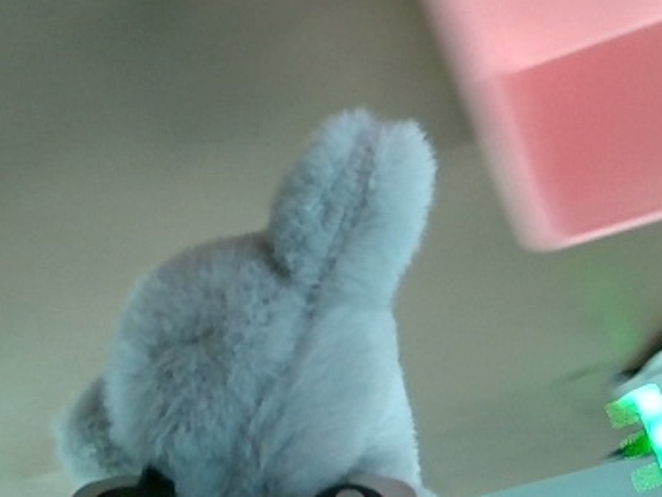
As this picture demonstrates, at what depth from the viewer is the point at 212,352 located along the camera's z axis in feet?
0.430

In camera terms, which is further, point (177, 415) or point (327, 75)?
point (327, 75)

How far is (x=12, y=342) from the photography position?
0.526 m

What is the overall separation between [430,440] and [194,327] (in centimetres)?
60.4

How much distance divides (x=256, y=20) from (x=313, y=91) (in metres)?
0.050

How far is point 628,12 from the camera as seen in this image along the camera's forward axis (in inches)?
13.27

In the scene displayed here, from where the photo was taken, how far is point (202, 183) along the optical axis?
1.336 ft

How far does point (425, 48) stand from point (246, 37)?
0.084 metres

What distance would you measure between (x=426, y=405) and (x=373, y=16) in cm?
40.4

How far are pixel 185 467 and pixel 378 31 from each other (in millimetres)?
252

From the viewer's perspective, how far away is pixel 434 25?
1.092ft

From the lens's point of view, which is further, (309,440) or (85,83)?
(85,83)

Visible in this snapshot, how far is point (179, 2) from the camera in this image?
0.314m

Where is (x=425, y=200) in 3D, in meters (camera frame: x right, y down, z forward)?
(0.019, -0.010, 0.154)

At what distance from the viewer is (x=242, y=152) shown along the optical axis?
1.282 ft

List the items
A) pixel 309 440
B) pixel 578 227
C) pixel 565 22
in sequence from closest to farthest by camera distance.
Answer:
pixel 309 440
pixel 578 227
pixel 565 22

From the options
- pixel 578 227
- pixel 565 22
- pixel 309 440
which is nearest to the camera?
pixel 309 440

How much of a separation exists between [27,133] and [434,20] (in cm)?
21.1

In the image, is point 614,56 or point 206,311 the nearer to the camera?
point 206,311

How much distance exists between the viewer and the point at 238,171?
1.318ft

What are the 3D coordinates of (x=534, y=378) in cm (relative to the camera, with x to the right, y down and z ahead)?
(16.4, 10.4, 62.2)

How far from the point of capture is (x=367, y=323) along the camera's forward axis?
0.445 ft

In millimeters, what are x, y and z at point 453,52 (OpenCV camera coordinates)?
(58, -92, 345)
